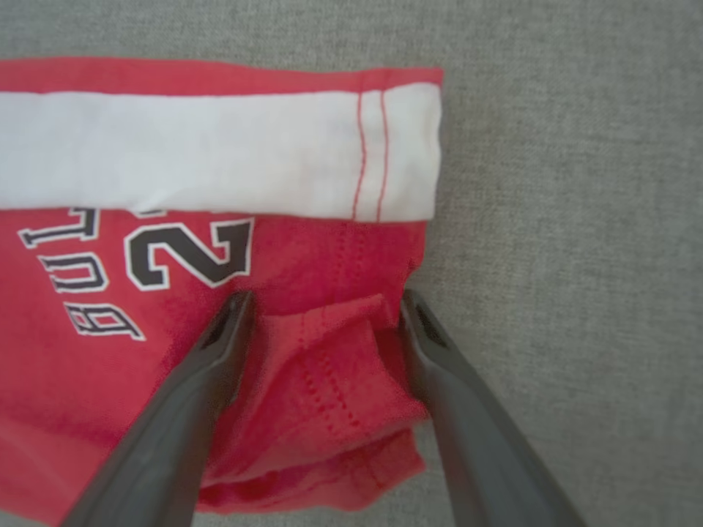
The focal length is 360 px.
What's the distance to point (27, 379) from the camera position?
99 millimeters.
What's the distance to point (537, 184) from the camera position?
91 millimeters.
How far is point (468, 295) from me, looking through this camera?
93 millimeters.
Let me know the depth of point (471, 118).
94 millimeters.
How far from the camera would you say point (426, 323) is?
89 millimeters.
